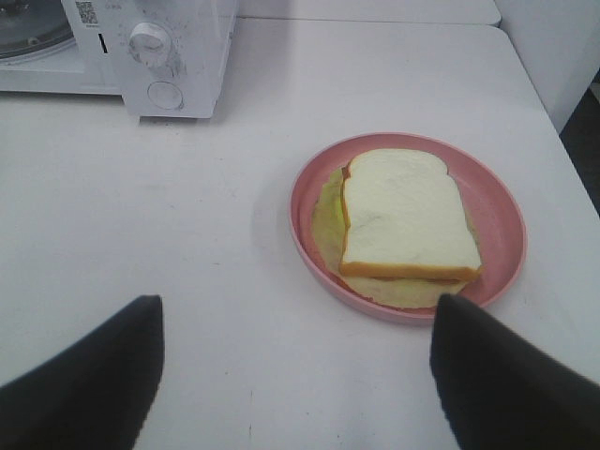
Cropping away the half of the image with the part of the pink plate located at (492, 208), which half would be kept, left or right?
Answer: left
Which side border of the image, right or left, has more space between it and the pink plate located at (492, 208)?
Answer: left
